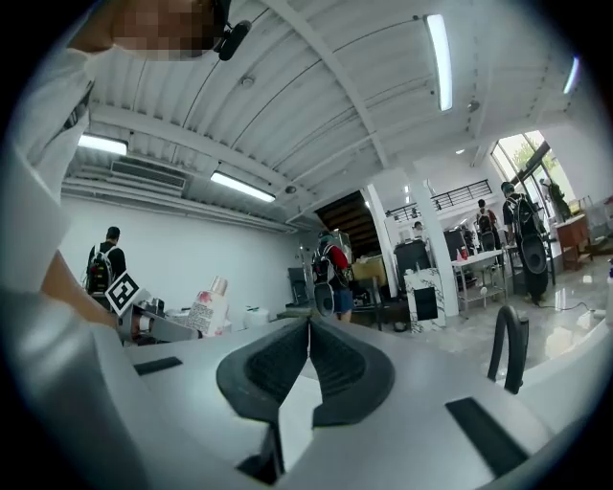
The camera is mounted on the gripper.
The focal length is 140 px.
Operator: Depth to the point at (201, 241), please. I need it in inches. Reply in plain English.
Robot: Measured from the camera, the point at (201, 241) is 105in away.
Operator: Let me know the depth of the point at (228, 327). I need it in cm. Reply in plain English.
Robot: Looking through the camera, the point at (228, 327) is about 209cm away.
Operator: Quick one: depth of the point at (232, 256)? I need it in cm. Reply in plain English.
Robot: Seen from the camera, the point at (232, 256) lies at a depth of 313cm.
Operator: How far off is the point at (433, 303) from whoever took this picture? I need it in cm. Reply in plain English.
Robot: The distance from the camera to the point at (433, 303) is 144cm.
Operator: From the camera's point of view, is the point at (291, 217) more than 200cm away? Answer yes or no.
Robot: yes
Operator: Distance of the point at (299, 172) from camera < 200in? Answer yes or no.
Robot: yes
